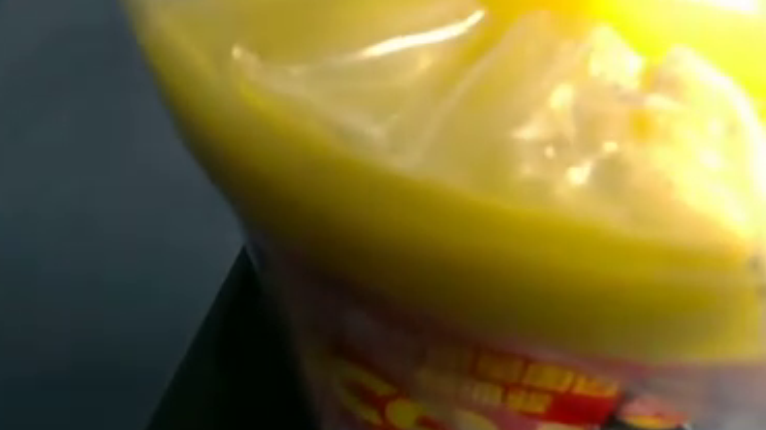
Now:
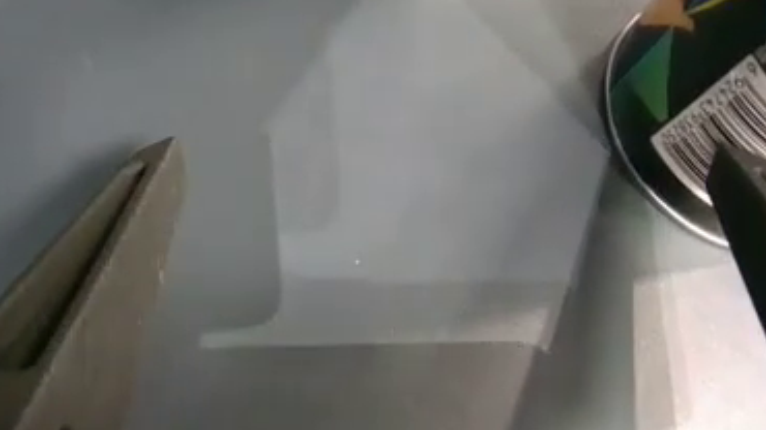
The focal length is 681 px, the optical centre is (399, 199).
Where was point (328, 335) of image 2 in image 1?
out of view
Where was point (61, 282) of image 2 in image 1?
on the gripper
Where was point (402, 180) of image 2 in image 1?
out of view
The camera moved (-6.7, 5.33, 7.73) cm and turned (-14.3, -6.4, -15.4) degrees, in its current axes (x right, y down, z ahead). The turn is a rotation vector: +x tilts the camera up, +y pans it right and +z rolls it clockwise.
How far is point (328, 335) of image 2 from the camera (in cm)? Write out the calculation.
Match in image 1: out of view, so can't triangulate
Depth ≈ 13.0 cm
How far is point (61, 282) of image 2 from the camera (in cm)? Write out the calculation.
Match in image 1: it moves with the camera, so can't triangulate
Depth ≈ 8.8 cm
